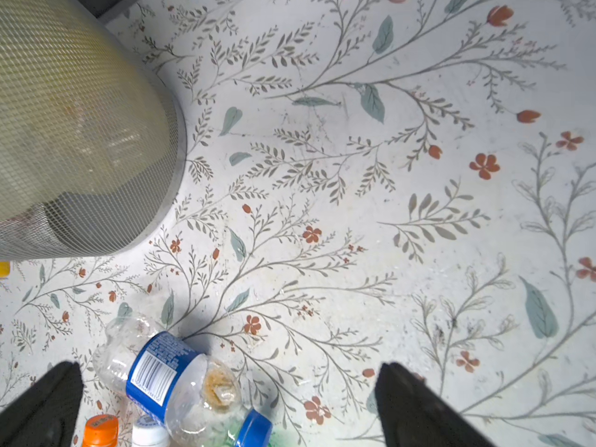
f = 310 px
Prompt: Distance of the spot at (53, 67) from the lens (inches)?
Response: Seen from the camera, the spot at (53, 67) lies at a depth of 6.4 inches.

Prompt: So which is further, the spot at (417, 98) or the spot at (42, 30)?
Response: When the spot at (417, 98) and the spot at (42, 30) are compared by camera distance, the farther is the spot at (417, 98).

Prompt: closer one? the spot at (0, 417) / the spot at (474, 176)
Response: Of the spot at (474, 176) and the spot at (0, 417), the one nearer the lens is the spot at (0, 417).

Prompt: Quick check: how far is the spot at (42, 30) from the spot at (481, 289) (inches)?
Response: The spot at (42, 30) and the spot at (481, 289) are 12.6 inches apart.

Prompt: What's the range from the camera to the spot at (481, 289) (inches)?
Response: The z-distance from the camera to the spot at (481, 289) is 9.6 inches.

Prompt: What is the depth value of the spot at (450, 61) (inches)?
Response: From the lens, the spot at (450, 61) is about 10.4 inches away.

